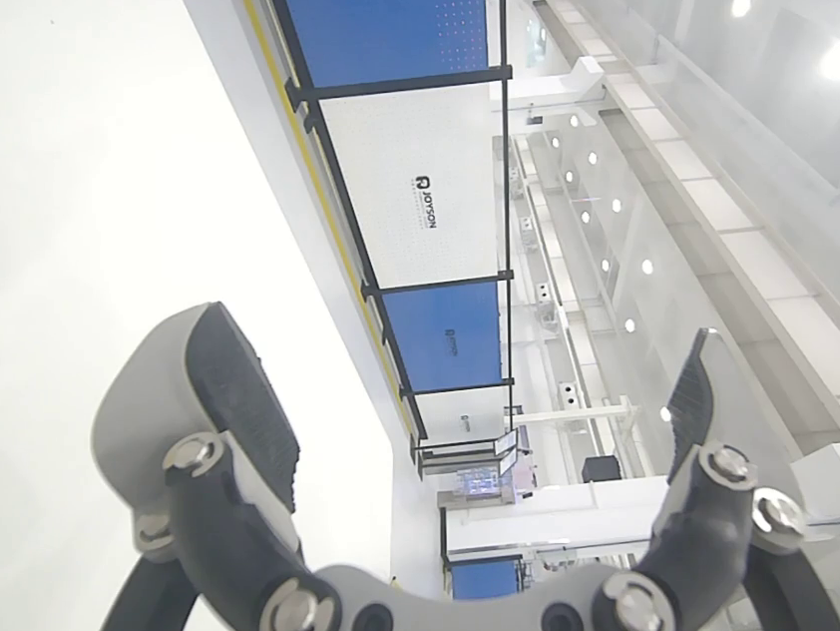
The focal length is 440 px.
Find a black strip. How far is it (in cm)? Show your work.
Location: (490, 74)
Opposite edges: (301, 95), (512, 71)
Apparent size = sqrt((512 - 301)**2 + (95 - 71)**2) = 212 px
Physical size ~ 89.2 cm
Depth = focal length * physical size / apparent size = 440 * 89.2 / 212 = 185.1 cm
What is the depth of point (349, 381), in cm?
72.8
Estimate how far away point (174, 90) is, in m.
0.30
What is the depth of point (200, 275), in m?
0.32
